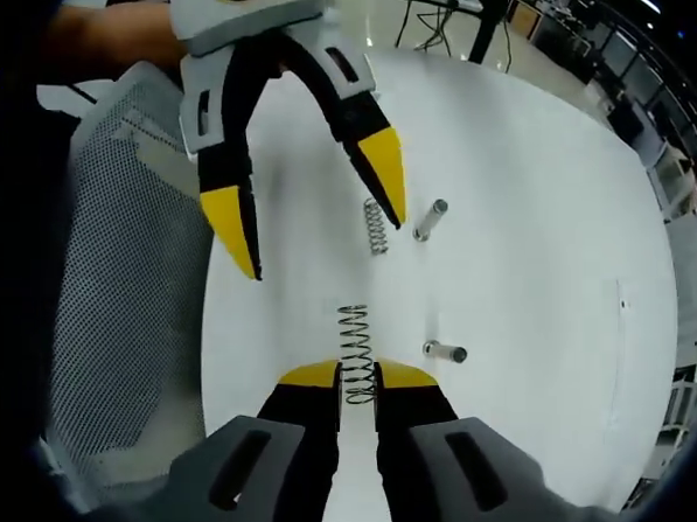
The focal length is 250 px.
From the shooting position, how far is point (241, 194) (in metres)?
0.106

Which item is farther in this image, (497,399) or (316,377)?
(497,399)

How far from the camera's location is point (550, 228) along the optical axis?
9.35 inches

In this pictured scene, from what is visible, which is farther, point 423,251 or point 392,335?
point 423,251

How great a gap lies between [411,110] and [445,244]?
0.635ft

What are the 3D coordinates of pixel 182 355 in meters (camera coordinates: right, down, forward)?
(-0.177, 0.102, 0.208)

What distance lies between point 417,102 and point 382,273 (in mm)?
252

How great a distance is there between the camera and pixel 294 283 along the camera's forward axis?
21.6 centimetres

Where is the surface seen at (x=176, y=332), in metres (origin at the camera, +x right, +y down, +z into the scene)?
(-0.179, 0.075, 0.206)

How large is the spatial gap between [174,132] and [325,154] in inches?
6.91

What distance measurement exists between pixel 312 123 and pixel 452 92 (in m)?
0.231

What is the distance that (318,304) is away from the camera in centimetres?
21.1

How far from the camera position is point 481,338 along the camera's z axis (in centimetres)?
20.3

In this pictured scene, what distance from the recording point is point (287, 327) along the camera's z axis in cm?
20.5

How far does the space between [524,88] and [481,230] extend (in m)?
0.430

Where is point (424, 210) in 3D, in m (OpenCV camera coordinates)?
(0.076, -0.050, 0.237)

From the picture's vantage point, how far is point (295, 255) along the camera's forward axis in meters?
0.223

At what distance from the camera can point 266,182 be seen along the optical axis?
24.6 cm

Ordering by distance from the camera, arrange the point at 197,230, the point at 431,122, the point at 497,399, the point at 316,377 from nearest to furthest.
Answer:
1. the point at 316,377
2. the point at 497,399
3. the point at 197,230
4. the point at 431,122

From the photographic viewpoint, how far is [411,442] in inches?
2.05

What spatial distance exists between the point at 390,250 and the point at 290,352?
12.8cm

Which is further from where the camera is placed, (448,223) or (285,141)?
(285,141)

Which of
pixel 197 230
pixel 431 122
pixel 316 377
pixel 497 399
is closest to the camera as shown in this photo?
pixel 316 377
